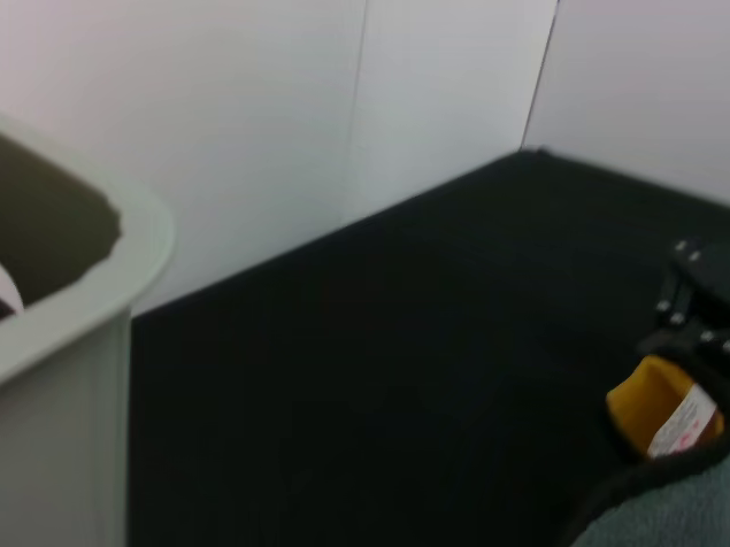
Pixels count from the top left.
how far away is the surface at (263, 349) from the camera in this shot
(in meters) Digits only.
0.468
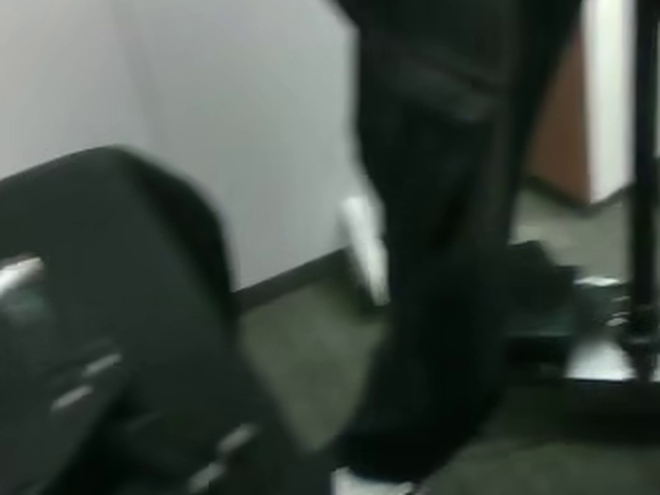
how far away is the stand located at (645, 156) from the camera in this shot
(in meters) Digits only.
1.230
